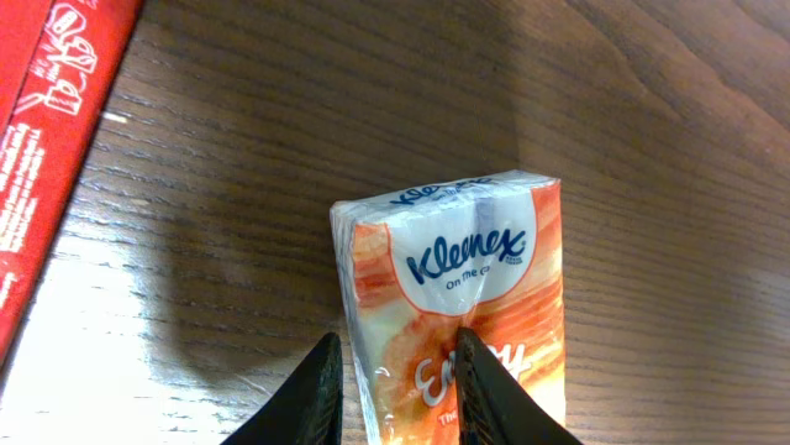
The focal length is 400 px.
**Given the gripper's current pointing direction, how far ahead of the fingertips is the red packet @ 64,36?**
Roughly 5 millimetres.

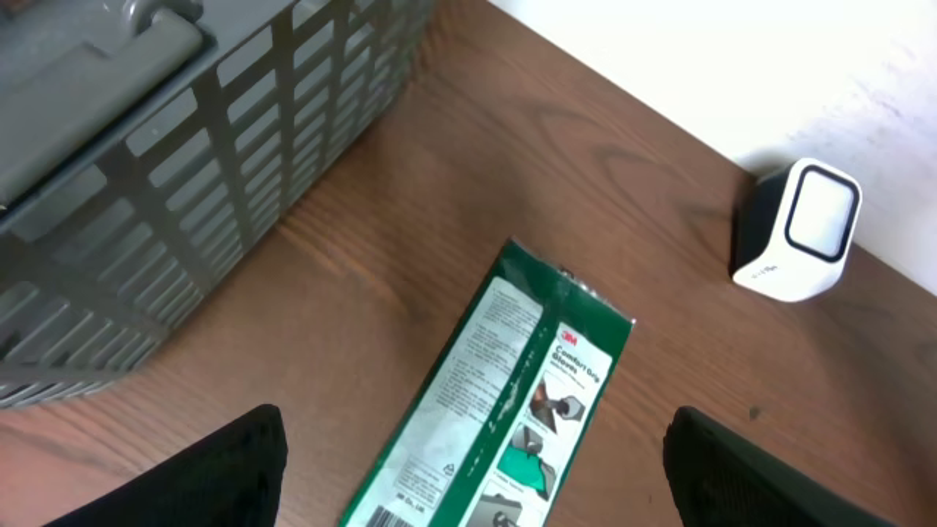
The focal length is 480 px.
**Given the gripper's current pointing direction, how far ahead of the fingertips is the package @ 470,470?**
Roughly 178 millimetres.

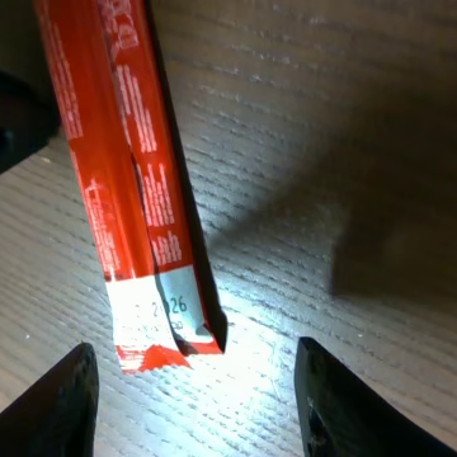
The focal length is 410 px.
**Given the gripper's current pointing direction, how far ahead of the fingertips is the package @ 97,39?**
Roughly 44 millimetres.

